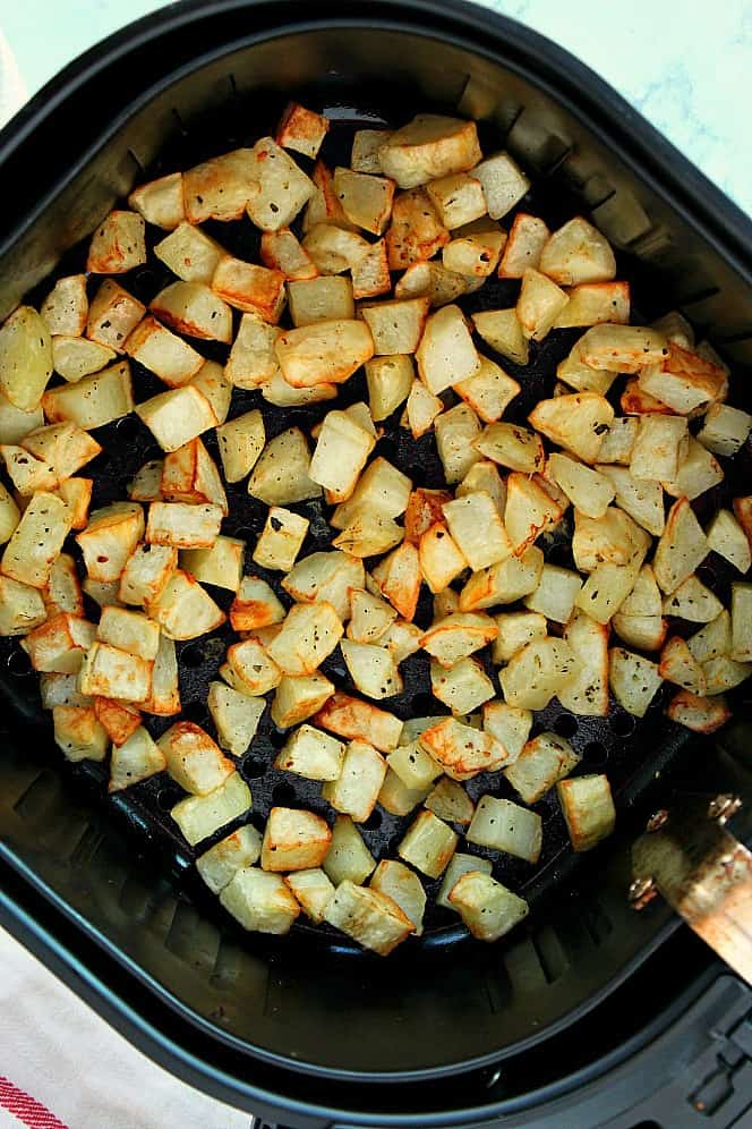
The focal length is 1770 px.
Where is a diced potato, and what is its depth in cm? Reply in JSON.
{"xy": [276, 187], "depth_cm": 48.9}
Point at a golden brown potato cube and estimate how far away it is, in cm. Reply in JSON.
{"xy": [429, 150], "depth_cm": 47.8}
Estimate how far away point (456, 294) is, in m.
0.504
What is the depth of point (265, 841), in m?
0.502
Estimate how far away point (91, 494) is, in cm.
50.7
